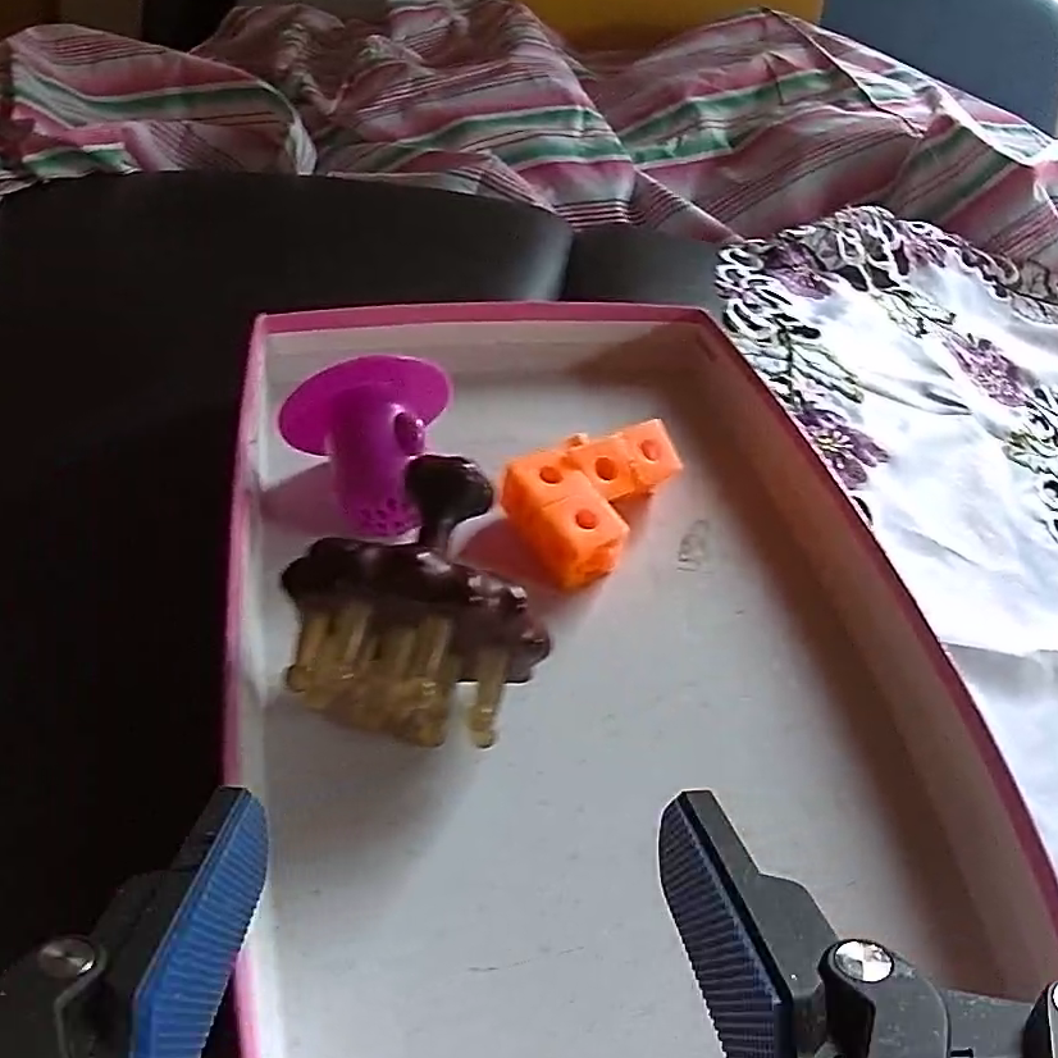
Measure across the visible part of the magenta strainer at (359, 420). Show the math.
True size ≈ 4.8 cm
Edge pixels: (339, 505), (376, 355)
Size in pixels = √((376 − 339)² + (505 − 355)²) = 154 px
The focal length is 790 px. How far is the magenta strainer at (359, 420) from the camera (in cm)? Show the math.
Distance from the camera = focal length × true size / size in pixels = 790 × 4.8 / 154 = 24.6 cm
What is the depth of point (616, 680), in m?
0.218
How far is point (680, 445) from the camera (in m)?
0.291
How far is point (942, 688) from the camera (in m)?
0.192
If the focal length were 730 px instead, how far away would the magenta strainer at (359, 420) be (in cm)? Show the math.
Distance from the camera = focal length × true size / size in pixels = 730 × 4.8 / 154 = 22.8 cm
